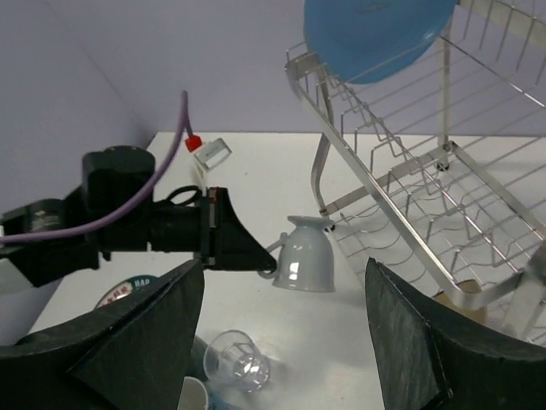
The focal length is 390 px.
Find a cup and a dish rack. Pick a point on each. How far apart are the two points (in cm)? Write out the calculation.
Cup: pixel (234, 362), depth: about 65.4 cm
Dish rack: pixel (435, 209), depth: about 70.1 cm
Offset across the image: about 43.8 cm
Depth offset = 70.1 - 65.4 = 4.7 cm
Distance = sqrt(offset across the image^2 + depth offset^2) = sqrt(43.8^2 + 4.7^2) = 44.1 cm
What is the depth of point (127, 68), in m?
0.959
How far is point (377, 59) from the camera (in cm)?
47.6
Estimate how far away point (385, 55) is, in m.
0.476
